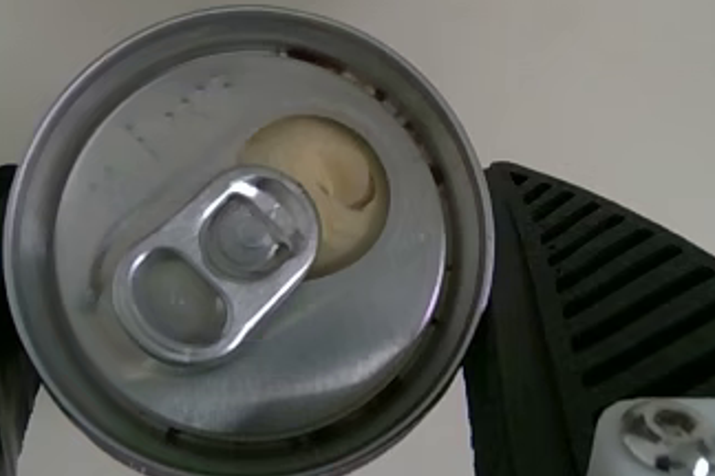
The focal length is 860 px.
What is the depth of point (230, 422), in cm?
9.6
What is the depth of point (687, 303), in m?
0.09
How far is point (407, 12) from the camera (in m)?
0.28
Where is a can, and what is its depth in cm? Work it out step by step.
Location: (250, 250)
Opposite edges: (5, 250), (491, 250)
Size in pixels = 491 - 5 = 486 px
Actual size ≈ 5.7 cm
Depth = focal length * actual size / size in pixels = 860 * 5.7 / 486 = 10.1 cm
